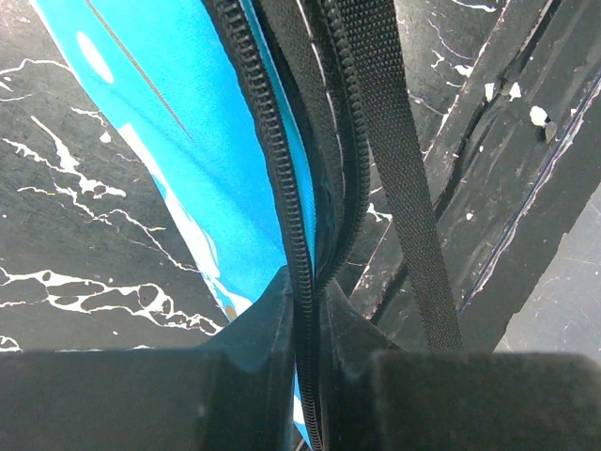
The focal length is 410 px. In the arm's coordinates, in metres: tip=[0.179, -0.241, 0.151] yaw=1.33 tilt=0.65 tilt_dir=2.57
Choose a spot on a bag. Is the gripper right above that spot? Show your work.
Bag: at (186, 86)
Going straight down, the gripper lands at: (261, 204)
Offset right in the picture ≈ -0.041 m
Offset up in the picture ≈ 0.071 m
Picture right, in the arm's axes = (cos(yaw), sin(yaw)) = (cos(1.33), sin(1.33)) = (0.238, 0.971)
Picture up, in the arm's axes = (-sin(yaw), cos(yaw)) = (-0.971, 0.238)
Move = offset right · picture right + offset up · picture up = -0.041 · (0.238, 0.971) + 0.071 · (-0.971, 0.238) = (-0.079, -0.023) m
Goal = tip + move = (0.179, -0.241) + (-0.079, -0.023) = (0.100, -0.264) m
Length of the move = √((-0.079)² + (-0.023)²) = 0.082 m
Lined up (within 0.02 m)? 0.082 ≥ 0.02, so no
